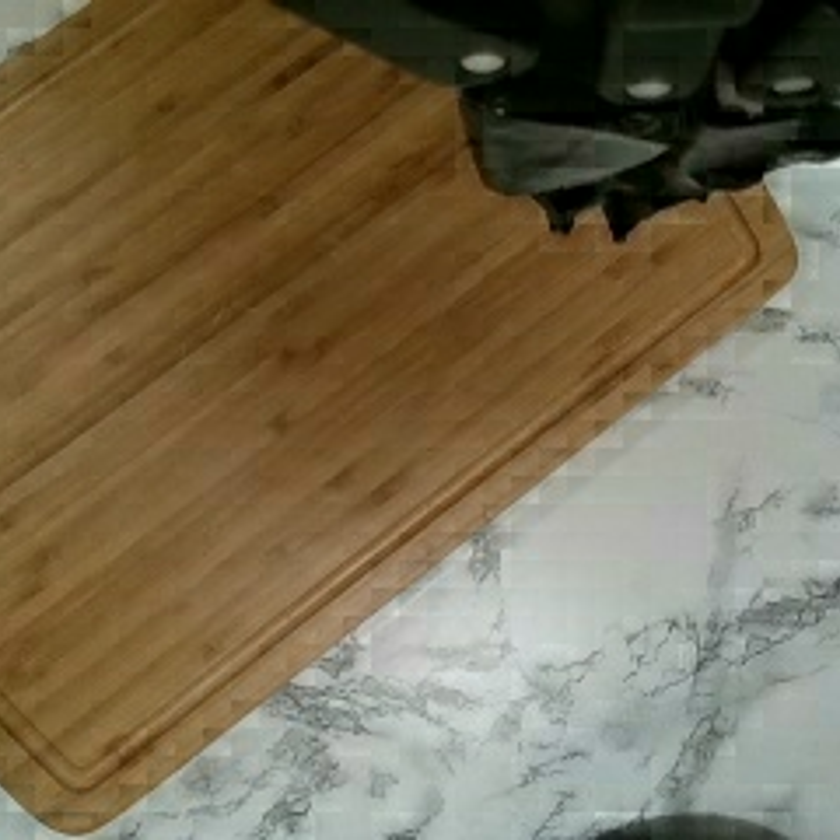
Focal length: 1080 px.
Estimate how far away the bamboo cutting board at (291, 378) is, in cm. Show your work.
Actual span ≈ 29.5 cm
Opposite edges: (29, 48), (436, 560)
Span in pixels = √((436 - 29)² + (560 - 48)²) = 654 px
Depth = focal length · actual span / span in pixels = 1080 · 29.5 / 654 = 48.7 cm
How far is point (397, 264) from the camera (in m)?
0.47
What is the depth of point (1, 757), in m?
0.44
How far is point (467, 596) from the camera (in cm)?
45.7
